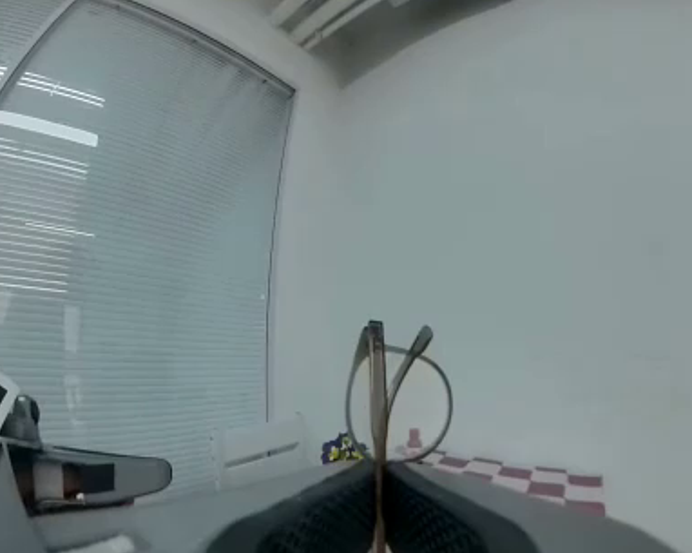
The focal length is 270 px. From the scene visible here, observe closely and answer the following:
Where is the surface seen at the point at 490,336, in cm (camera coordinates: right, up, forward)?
(40.9, -16.1, 69.7)

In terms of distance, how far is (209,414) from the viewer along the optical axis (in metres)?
0.782

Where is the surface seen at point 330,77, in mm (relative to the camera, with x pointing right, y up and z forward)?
(-116, 1188, 1516)

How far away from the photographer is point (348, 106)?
1.457 m

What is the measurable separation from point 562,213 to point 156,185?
121.9cm

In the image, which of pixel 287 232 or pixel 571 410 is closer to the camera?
pixel 571 410

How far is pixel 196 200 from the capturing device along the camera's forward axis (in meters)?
0.914

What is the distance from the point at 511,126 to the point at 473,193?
10.76 inches

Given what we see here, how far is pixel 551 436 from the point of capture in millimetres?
504

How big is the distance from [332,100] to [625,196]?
1482 mm

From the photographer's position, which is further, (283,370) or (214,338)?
(283,370)

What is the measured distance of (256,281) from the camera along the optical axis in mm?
1014

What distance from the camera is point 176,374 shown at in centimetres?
75.3

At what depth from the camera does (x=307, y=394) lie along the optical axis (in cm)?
102.4

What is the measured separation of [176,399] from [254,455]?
1.078ft

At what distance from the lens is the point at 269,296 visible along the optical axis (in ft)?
3.398

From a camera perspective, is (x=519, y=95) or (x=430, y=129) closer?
(x=519, y=95)
